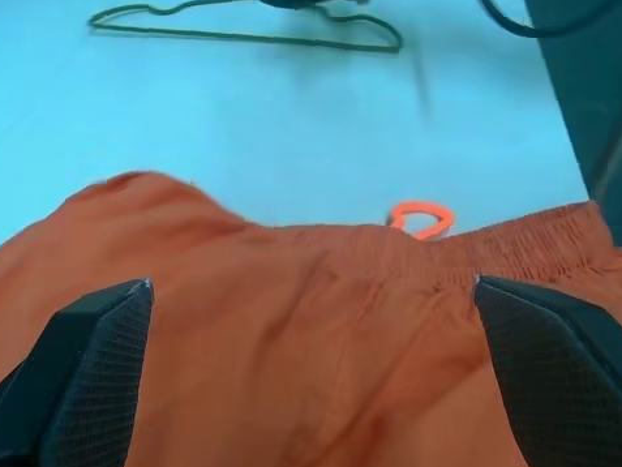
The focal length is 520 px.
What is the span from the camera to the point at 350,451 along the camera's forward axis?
0.19 metres

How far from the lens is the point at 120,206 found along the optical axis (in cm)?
24.6

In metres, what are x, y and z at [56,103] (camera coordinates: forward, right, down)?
(0.388, -0.198, -0.101)

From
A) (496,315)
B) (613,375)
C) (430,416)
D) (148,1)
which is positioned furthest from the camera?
(148,1)

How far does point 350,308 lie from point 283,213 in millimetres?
86

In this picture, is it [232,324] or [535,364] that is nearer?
[535,364]

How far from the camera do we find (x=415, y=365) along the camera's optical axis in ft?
0.69

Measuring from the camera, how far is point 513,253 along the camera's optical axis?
0.799 feet

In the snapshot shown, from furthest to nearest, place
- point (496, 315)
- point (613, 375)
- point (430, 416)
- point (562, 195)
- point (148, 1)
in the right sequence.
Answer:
point (148, 1), point (562, 195), point (430, 416), point (496, 315), point (613, 375)

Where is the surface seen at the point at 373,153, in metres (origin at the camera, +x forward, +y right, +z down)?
(0.325, 0.038, -0.050)

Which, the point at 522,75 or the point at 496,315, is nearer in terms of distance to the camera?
the point at 496,315

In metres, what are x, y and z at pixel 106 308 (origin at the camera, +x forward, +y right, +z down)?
(0.080, -0.033, 0.012)

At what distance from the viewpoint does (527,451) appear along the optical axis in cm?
8.7

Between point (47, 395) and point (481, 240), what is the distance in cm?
22.6

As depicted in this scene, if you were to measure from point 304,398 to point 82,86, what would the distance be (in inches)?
12.82

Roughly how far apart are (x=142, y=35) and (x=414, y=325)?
1.196 ft

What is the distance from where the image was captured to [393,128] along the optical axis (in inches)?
13.39

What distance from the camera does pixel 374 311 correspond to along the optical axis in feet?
0.75

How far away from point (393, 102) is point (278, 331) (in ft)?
0.67

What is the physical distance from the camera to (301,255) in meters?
0.25

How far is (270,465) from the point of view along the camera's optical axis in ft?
0.60

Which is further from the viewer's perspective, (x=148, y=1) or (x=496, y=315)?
(x=148, y=1)

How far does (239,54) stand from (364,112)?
12.9 cm
